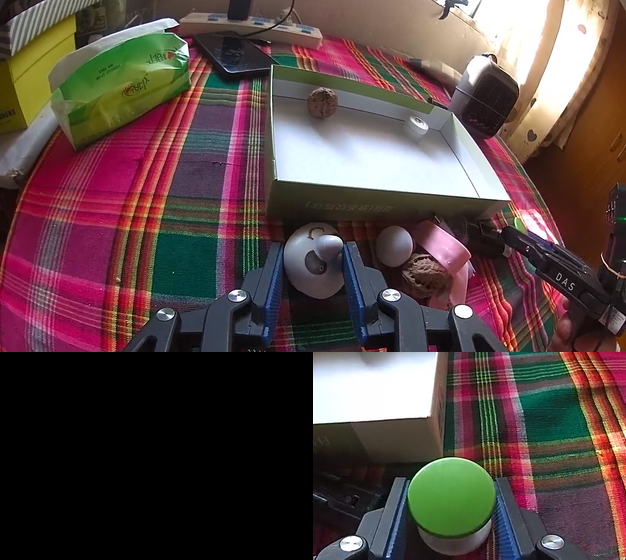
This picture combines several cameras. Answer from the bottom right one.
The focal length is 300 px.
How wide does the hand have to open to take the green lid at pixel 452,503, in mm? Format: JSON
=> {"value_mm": 32}
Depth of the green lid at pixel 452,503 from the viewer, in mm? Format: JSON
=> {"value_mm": 103}
